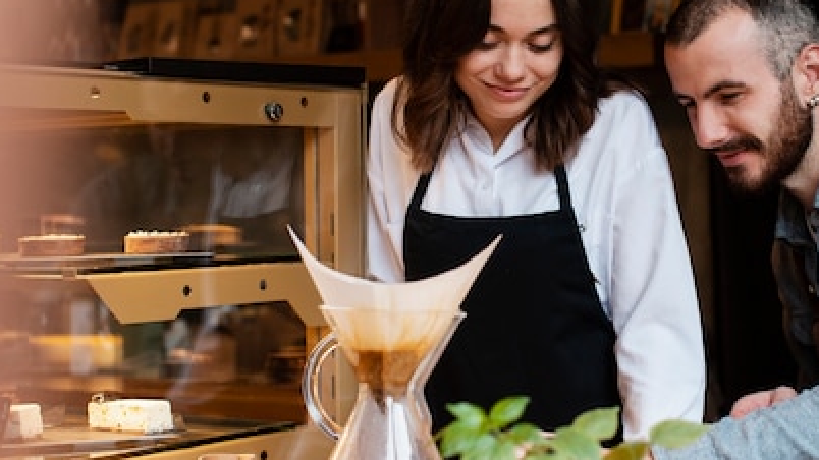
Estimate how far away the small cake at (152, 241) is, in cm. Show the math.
Endpoints: (123, 242), (188, 242)
Physical size ~ 8.3 cm
Size in the image = 188 - 123 = 65 px
Focal length ~ 1560 px
Distance = focal length * physical size / size in the image = 1560 * 8.3 / 65 = 199.2 cm
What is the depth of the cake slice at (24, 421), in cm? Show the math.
Endpoints: (5, 424), (44, 424)
Physical size ~ 4.5 cm
Size in the image = 44 - 5 = 39 px
Distance = focal length * physical size / size in the image = 1560 * 4.5 / 39 = 180.0 cm
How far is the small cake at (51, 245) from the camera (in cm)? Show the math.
Endpoints: (17, 244), (85, 244)
Physical size ~ 8.1 cm
Size in the image = 85 - 17 = 68 px
Distance = focal length * physical size / size in the image = 1560 * 8.1 / 68 = 185.8 cm
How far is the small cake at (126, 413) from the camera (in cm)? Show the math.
Endpoints: (87, 415), (174, 417)
Physical size ~ 10.9 cm
Size in the image = sqrt((174 - 87)**2 + (417 - 415)**2) = 87 px
Distance = focal length * physical size / size in the image = 1560 * 10.9 / 87 = 195.4 cm
